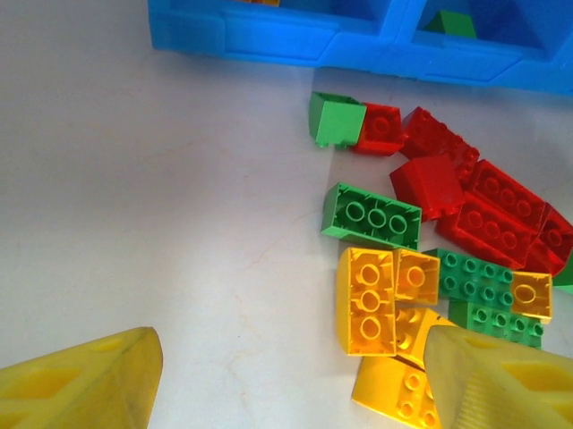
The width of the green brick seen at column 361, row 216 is 3.5 cm.
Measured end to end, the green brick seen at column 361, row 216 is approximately 6.7 cm.
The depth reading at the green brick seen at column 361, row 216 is 23.0 cm.
